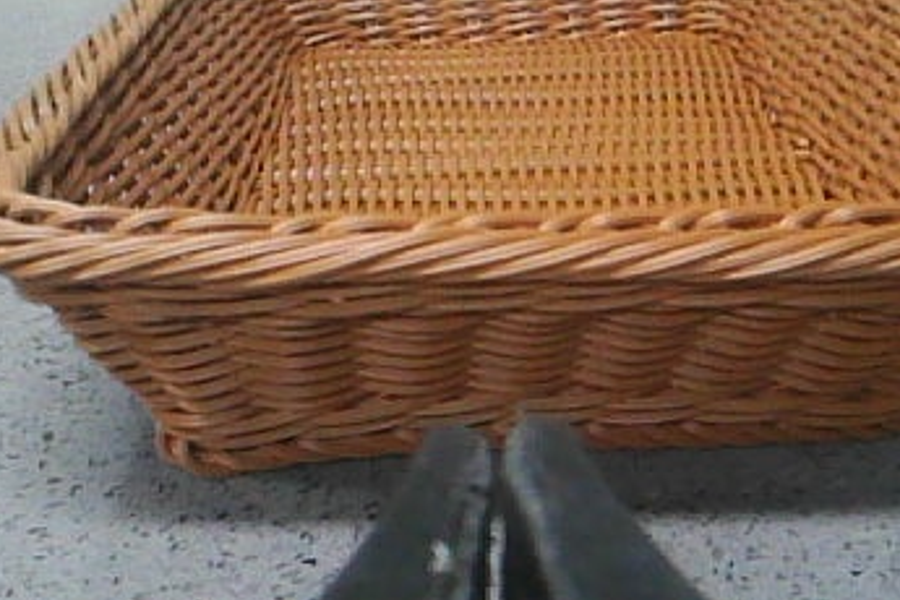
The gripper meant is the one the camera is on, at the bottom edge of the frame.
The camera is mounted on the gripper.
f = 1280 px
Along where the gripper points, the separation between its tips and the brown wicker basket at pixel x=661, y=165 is 27.9 centimeters.
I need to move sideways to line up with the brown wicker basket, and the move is 5.8 centimeters to the right.
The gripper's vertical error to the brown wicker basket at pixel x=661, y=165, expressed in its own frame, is 5.4 centimeters down.
